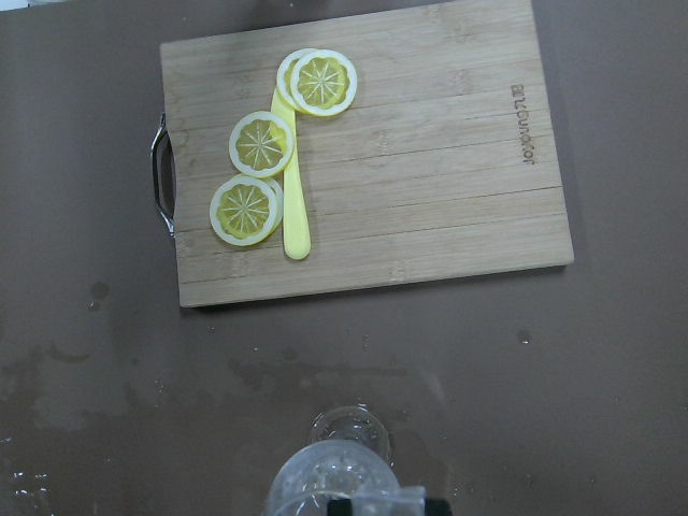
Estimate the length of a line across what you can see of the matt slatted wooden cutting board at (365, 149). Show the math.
True span ≈ 32.1 cm
Edge pixels: (177, 171), (551, 128)
Span in pixels = √((551 - 177)² + (171 - 128)²) = 376 px
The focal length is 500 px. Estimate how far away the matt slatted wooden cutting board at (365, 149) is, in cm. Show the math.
Depth = focal length · true span / span in pixels = 500 · 32.1 / 376 = 42.7 cm
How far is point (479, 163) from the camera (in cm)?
41.6
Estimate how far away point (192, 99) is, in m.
0.440
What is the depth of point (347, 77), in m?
0.425
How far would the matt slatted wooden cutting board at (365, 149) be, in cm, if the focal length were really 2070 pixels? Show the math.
Depth = focal length · true span / span in pixels = 2070 · 32.1 / 376 = 176.7 cm
